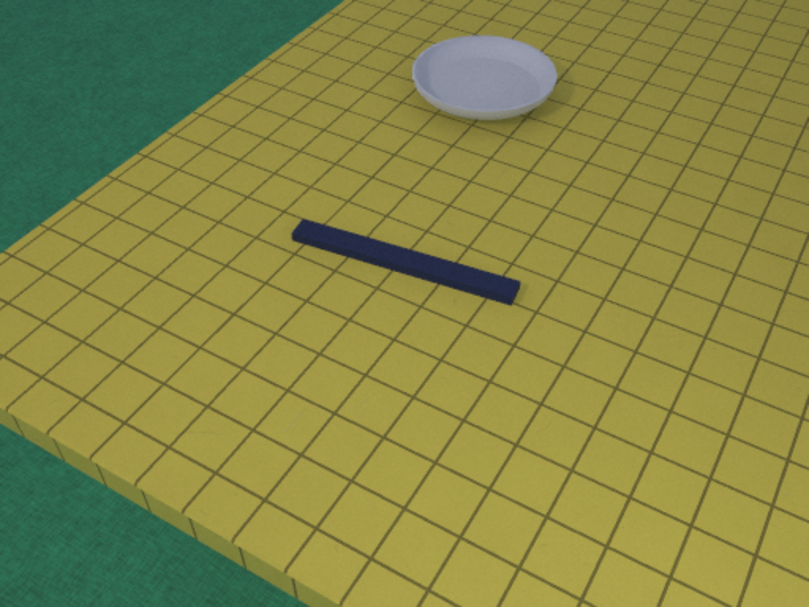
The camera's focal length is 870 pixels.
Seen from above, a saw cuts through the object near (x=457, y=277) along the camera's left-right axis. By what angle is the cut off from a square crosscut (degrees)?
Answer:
66
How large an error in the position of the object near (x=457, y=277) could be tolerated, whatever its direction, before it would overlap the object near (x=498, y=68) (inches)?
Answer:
7.1
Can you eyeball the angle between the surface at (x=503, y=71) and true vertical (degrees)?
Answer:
90
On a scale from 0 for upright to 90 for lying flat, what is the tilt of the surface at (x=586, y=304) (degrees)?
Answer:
90
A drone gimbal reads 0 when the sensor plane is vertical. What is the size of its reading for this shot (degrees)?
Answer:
45
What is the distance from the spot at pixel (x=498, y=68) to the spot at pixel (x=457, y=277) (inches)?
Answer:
12.3
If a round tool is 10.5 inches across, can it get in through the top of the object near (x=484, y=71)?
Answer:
no
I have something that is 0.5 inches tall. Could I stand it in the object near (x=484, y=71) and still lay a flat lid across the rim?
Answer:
yes
